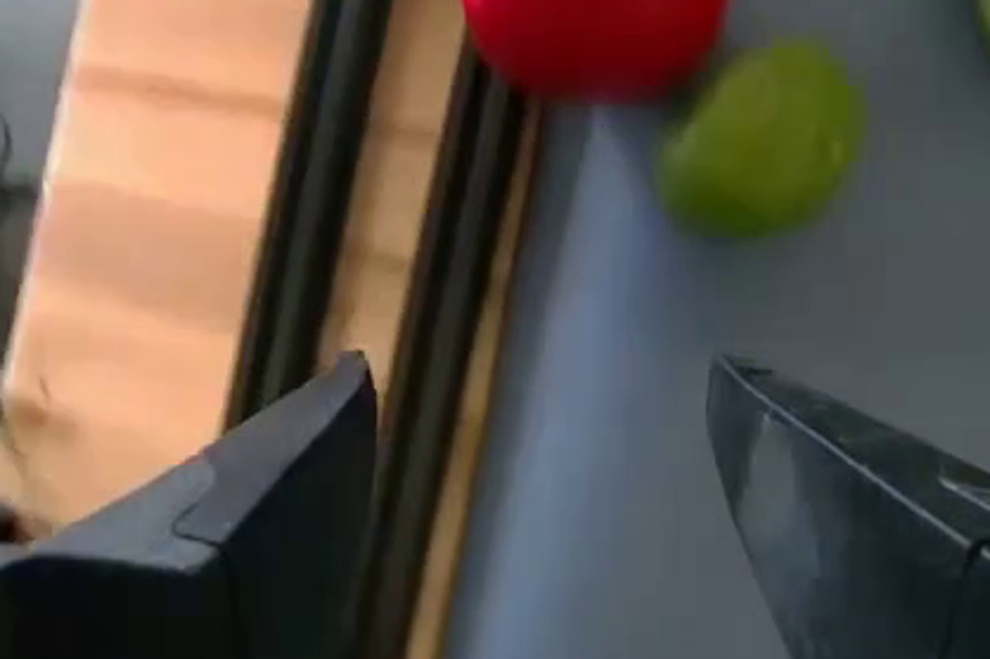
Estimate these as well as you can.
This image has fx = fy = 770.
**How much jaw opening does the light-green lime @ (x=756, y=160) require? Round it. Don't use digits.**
Two inches

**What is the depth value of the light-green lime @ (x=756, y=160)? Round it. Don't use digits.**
Seven inches

